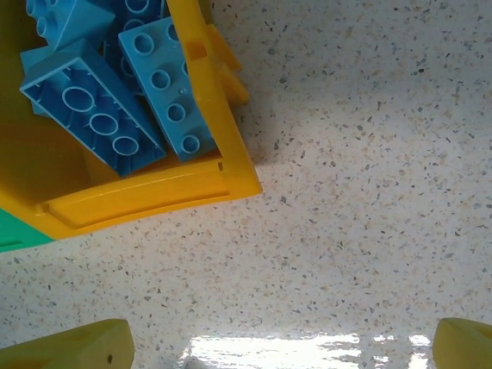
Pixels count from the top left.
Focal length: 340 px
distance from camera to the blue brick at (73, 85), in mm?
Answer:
150mm
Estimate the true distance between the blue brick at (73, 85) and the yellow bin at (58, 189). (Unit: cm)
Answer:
6.1cm
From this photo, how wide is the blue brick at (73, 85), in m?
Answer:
0.035m
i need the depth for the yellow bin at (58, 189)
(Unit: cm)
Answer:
18.1cm
